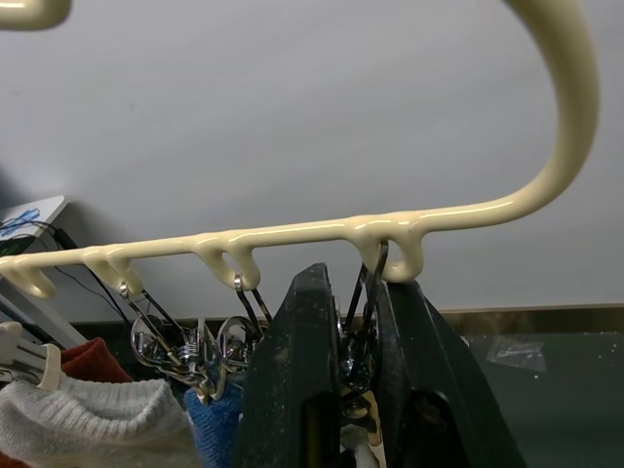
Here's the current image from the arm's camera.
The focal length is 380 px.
Query: Range to the point at column 404, row 277?
Result: Around 8.2 cm
Query: Farther one, the point at column 314, row 304 or the point at column 61, row 200?
Result: The point at column 61, row 200
Query: depth from camera for the point at column 388, row 353
Result: Around 7.1 cm
Query: Which is closer: the point at column 226, row 392, the point at column 429, row 313?
Result: The point at column 429, row 313
Query: is the point at column 53, row 259 closer than 29 cm to the camera
(yes/no)
Result: Yes
